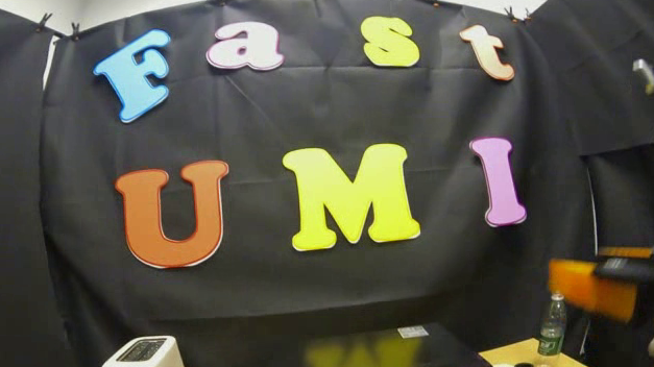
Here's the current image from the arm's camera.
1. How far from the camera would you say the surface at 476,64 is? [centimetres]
97.8 centimetres.
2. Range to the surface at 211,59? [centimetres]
89.1 centimetres.
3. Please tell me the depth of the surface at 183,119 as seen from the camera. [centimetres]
83.3 centimetres.
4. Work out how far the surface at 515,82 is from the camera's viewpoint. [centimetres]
94.6 centimetres.
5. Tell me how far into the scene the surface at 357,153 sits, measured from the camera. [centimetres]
87.3 centimetres.
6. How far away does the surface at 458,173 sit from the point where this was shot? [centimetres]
87.0 centimetres.
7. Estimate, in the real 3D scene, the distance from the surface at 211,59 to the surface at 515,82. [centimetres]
95.7 centimetres.
